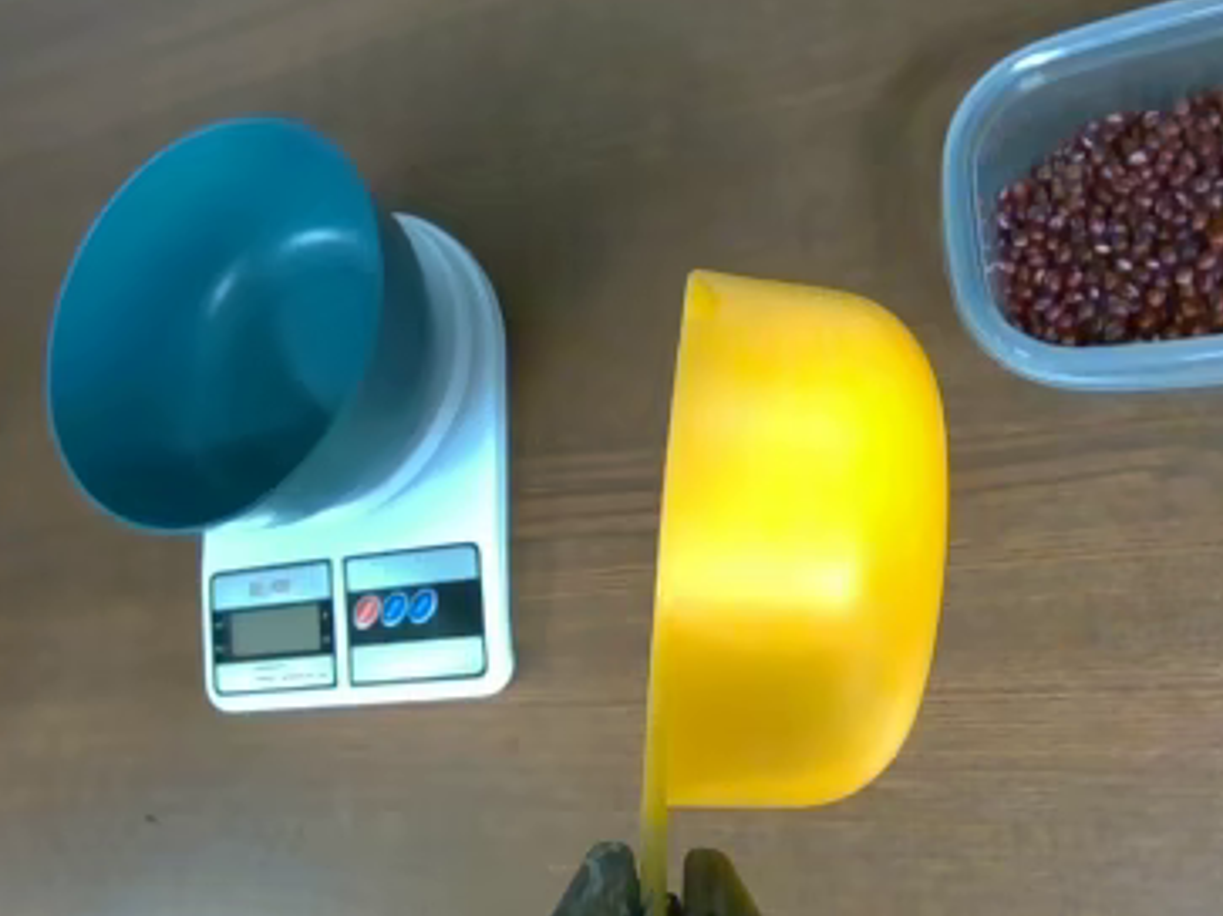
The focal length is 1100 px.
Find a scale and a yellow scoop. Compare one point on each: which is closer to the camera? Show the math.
Scale: at (355, 591), depth ≈ 47.0 cm
Yellow scoop: at (803, 449), depth ≈ 10.1 cm
Depths: 10.1 < 47.0
Closer: yellow scoop
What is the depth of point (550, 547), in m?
0.462
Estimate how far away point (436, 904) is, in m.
0.448
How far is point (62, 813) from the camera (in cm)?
53.0
